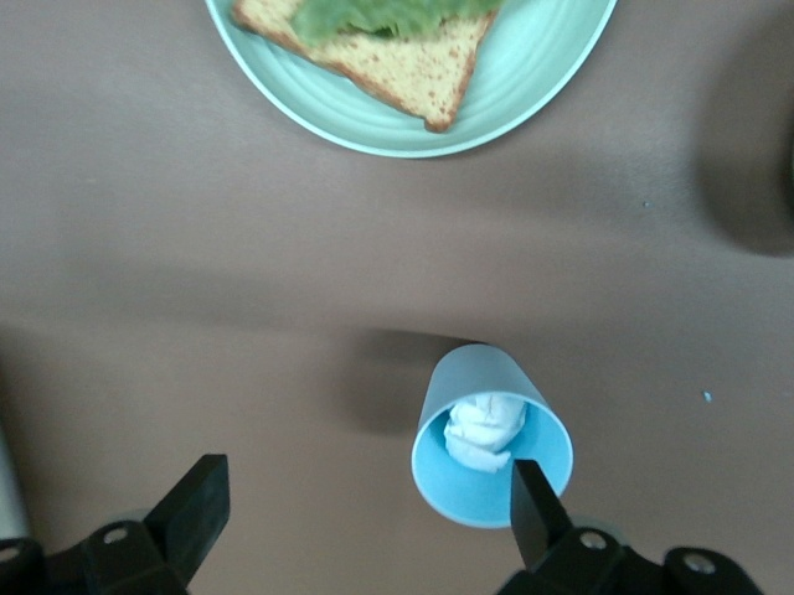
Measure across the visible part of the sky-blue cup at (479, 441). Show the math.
Physical size ≈ 7.8 cm
Edge pixels: (418, 487), (541, 396)
Size in pixels = √((541 − 418)² + (487 − 396)²) = 153 px
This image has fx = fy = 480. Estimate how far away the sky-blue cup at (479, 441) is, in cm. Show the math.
Depth = focal length × physical size ÷ size in pixels = 480 × 7.8 ÷ 153 = 24.5 cm
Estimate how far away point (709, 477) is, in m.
0.323
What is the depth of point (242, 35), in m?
0.234
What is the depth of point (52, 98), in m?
0.265
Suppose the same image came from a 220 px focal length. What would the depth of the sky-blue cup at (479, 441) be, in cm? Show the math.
Depth = focal length × physical size ÷ size in pixels = 220 × 7.8 ÷ 153 = 11.2 cm
